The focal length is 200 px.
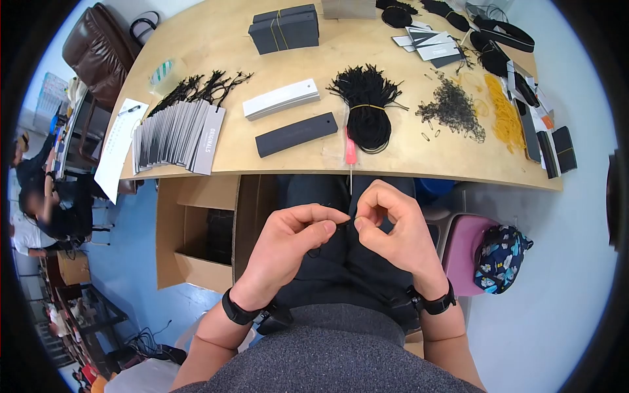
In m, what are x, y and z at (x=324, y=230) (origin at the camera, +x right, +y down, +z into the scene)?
(0.009, 0.031, 0.214)

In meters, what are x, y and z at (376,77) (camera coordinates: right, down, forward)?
(0.108, -0.221, 0.299)

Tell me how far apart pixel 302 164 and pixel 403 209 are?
0.164 metres

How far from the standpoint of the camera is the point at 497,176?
0.262 metres

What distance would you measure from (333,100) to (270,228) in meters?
0.230

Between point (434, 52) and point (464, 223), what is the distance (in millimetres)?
504

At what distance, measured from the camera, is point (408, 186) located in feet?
1.293

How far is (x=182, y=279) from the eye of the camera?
27.36 inches

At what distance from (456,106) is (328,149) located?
0.274m

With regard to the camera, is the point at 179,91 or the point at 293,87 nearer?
the point at 293,87

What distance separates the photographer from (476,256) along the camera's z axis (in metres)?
0.483

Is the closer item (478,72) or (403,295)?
(403,295)

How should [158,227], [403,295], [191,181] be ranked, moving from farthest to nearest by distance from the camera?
[191,181], [158,227], [403,295]

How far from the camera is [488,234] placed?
47.9cm

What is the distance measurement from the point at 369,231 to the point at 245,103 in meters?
0.280

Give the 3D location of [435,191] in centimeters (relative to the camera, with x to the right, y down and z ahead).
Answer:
(53.6, -4.3, 78.9)

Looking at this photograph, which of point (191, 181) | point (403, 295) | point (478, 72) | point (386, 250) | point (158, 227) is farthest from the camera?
point (191, 181)

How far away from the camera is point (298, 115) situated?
0.308 meters

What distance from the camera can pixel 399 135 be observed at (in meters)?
0.289

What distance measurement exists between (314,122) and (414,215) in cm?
19.3

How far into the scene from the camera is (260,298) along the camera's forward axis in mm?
222

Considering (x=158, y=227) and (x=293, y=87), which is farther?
(x=158, y=227)

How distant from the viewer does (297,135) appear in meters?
0.289
